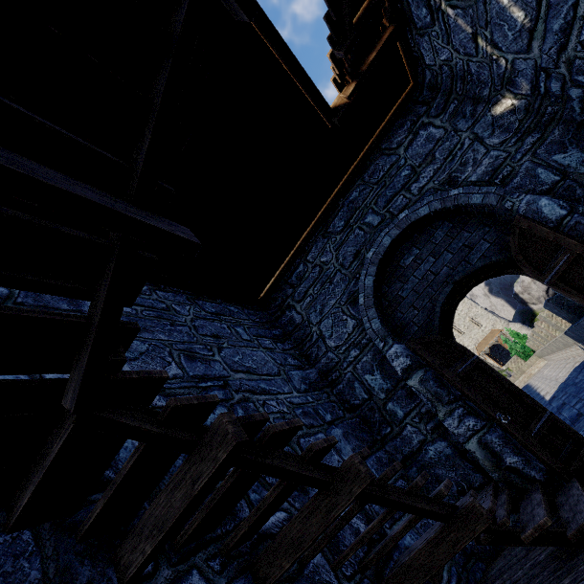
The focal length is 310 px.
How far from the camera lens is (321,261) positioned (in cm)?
685

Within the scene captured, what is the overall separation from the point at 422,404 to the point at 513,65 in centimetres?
541

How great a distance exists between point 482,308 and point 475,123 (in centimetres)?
6236

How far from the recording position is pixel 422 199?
19.1ft

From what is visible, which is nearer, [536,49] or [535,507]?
[535,507]

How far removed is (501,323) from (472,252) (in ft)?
202

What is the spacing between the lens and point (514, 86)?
16.0ft

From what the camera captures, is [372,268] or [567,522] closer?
[567,522]

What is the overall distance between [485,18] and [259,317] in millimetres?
6220

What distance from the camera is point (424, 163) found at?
19.5 ft

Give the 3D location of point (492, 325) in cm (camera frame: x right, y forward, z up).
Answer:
(3714, 5671, -629)

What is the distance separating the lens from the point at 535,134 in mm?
4938

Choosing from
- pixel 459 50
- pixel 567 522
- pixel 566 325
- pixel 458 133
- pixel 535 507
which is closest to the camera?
pixel 567 522

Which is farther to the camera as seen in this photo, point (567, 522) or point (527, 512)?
point (527, 512)

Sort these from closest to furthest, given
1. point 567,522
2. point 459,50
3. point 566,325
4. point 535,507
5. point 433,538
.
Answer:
point 433,538
point 567,522
point 535,507
point 459,50
point 566,325

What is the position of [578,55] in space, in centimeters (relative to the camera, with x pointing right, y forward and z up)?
(360, 380, 297)

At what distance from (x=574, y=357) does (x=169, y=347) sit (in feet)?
58.9

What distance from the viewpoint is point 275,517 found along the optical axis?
9.65ft

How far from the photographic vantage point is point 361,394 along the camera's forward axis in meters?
5.74

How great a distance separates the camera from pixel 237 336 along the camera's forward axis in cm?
558

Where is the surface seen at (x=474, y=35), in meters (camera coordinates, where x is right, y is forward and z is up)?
(2.72, 4.51, 3.81)

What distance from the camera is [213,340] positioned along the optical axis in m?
4.94

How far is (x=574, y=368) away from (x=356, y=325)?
11.4 meters
